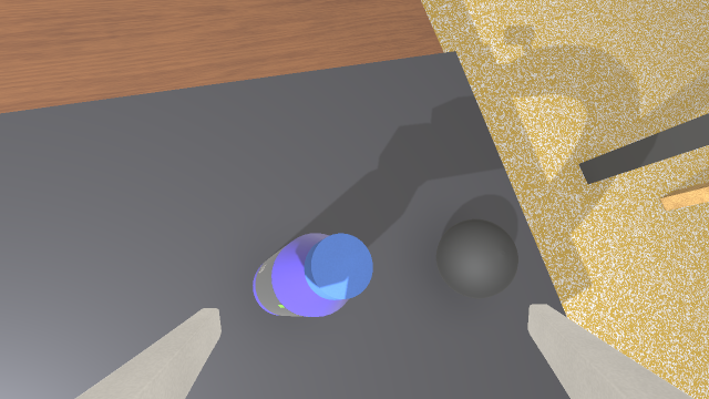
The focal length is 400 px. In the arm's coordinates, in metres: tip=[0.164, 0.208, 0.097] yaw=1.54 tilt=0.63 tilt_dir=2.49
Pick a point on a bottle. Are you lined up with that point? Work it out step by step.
Bottle: at (322, 269)
Where the gripper would land, going straight down: (305, 316)
Error right in the picture ≈ -0.007 m (measured parallel to the ground, though from here the point appears right of the landing spot)
Error up in the picture ≈ 0.021 m
Picture right, in the arm's axes = (cos(yaw), sin(yaw)) = (cos(1.54), sin(1.54)) = (0.031, 1.000)
Picture up, in the arm's axes = (-sin(yaw), cos(yaw)) = (-1.000, 0.031)
Move = error right · picture right + error up · picture up = -0.007 · (0.031, 1.000) + 0.021 · (-1.000, 0.031) = (-0.021, -0.006) m
New position = tip + move = (0.164, 0.208) + (-0.021, -0.006) = (0.143, 0.202) m
Distance to move = √((-0.021)² + (-0.006)²) = 0.022 m
Lined up (within 0.02 m)? 0.022 ≥ 0.02, so no
